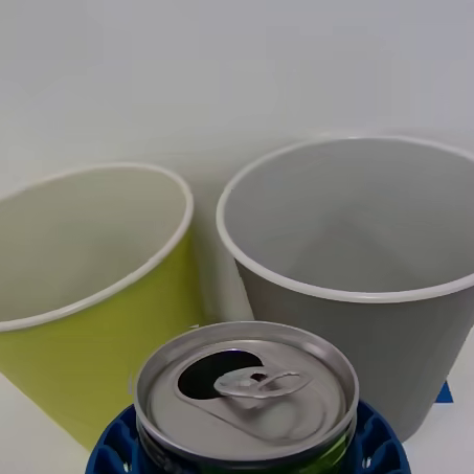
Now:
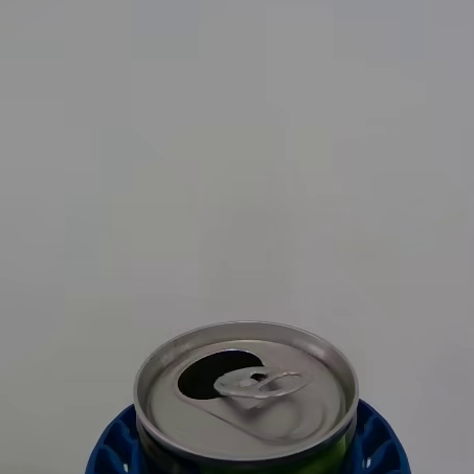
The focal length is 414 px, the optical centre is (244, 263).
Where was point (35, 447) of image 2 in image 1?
[205, 127]
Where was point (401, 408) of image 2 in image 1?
[471, 64]
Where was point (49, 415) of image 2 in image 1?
[216, 97]
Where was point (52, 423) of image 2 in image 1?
[218, 103]
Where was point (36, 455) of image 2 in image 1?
[206, 135]
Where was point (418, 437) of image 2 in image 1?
out of view
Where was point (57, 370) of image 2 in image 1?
[222, 55]
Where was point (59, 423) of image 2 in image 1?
[223, 103]
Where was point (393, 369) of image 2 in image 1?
[468, 27]
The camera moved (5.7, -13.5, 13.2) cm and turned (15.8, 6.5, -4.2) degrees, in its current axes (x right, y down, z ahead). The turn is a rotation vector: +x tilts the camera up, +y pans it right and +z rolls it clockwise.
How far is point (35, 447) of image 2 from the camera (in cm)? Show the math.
Match in image 1: (205, 127)
Lens distortion: small
Corrected for the turn = (205, 127) rotated by (-15.8, -6.5, 4.2) degrees = (166, 241)
Shift in y = 241 - 447 = -206 px
Pixels from centre = 241 - 263 = -22 px
Depth = (focal length · move down - pixels from centre · move ahead) / shift = (414 · (-13.5) - (-22) · 13.2) / (-206) = (-5589 - (-290.4)) / (-206) = -5298.6 / (-206) = 25.7 cm
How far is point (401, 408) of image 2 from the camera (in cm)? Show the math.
Match in image 1: (471, 64)
Lens distortion: small
Corrected for the turn = (471, 64) rotated by (-15.8, -6.5, 4.2) degrees = (406, 210)
Shift in y = 210 - 408 = -198 px
Pixels from centre = 210 - 263 = -53 px
Depth = (focal length · move down - pixels from centre · move ahead) / shift = (414 · (-13.5) - (-53) · 13.2) / (-198) = (-5589 - (-699.6)) / (-198) = -4889.4 / (-198) = 24.7 cm
